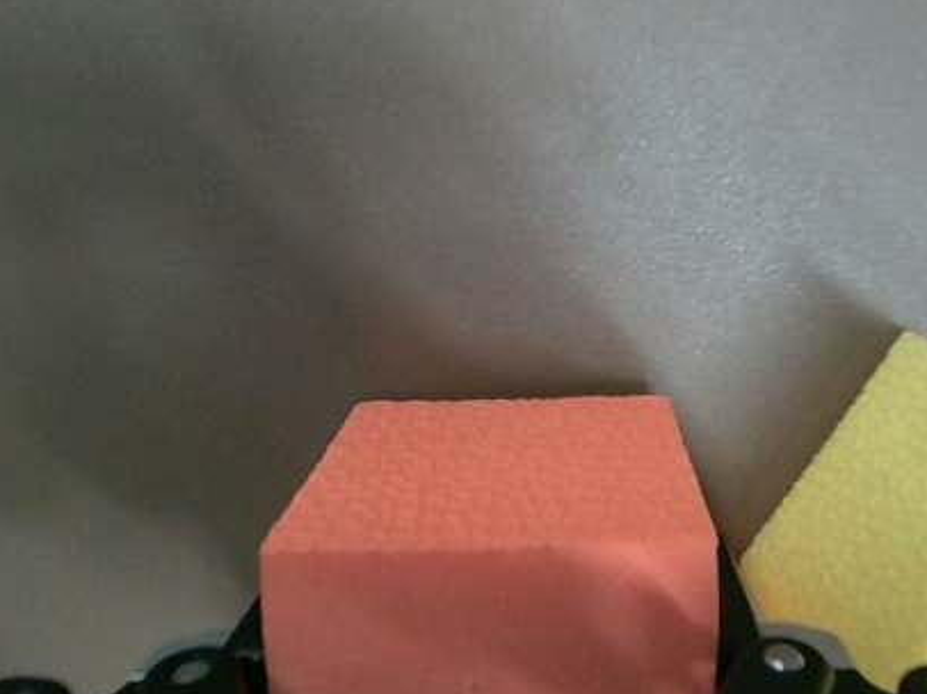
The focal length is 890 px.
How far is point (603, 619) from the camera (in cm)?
11.2
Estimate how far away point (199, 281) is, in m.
0.16
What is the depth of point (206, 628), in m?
0.17
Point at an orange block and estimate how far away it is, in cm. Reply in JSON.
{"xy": [489, 569], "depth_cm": 11.1}
